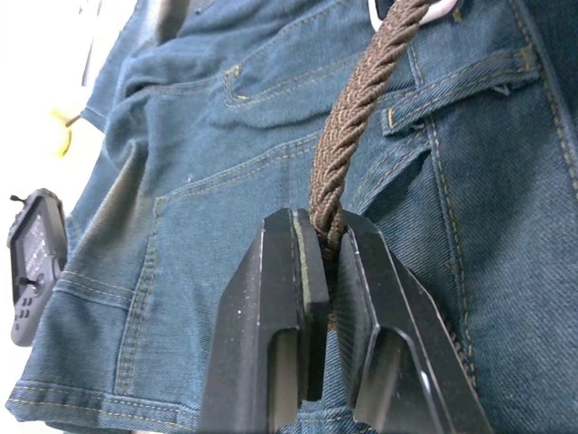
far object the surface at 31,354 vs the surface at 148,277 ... the surface at 148,277
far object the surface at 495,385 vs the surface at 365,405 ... the surface at 495,385
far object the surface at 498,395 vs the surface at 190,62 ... the surface at 190,62
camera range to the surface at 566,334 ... 9.6 cm
